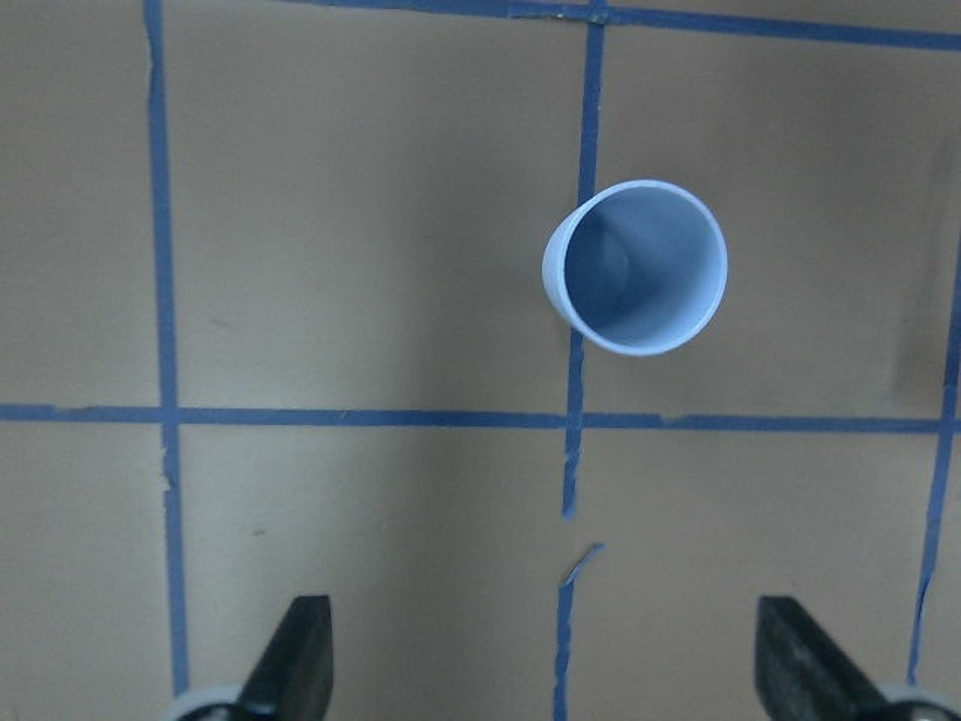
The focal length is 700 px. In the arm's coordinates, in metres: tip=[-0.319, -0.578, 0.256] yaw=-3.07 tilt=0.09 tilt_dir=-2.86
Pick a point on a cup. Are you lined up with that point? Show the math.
Cup: pixel (635, 262)
Spot straight below the gripper: (469, 418)
Offset right in the image ≈ 0.099 m
Offset up in the image ≈ 0.091 m
Image right, in the arm's axes = (cos(yaw), sin(yaw)) = (cos(-3.07), sin(-3.07)) = (-0.997, -0.072)
Image up, in the arm's axes = (-sin(yaw), cos(yaw)) = (0.072, -0.997)
Move = offset right × image right + offset up × image up = 0.099 × (-0.997, -0.072) + 0.091 × (0.072, -0.997) = (-0.092, -0.098) m
New position = tip + move = (-0.319, -0.578) + (-0.092, -0.098) = (-0.411, -0.676) m
Length of the move = √((-0.092)² + (-0.098)²) = 0.134 m
Lined up (within 0.02 m)? 0.134 ≥ 0.02, so no
